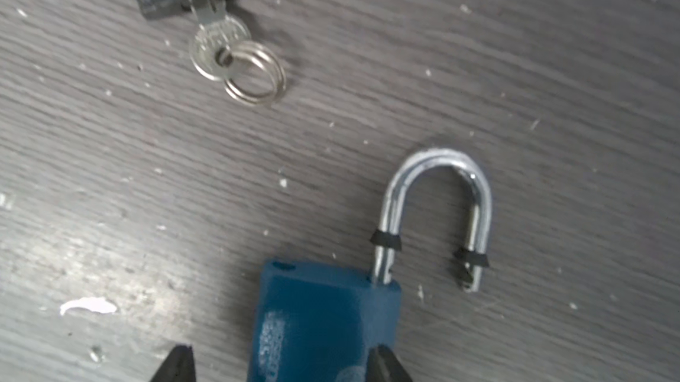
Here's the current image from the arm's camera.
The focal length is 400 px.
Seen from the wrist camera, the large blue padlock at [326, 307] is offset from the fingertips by 1.2 cm right.
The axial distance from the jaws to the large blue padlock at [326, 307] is 1.1 cm.
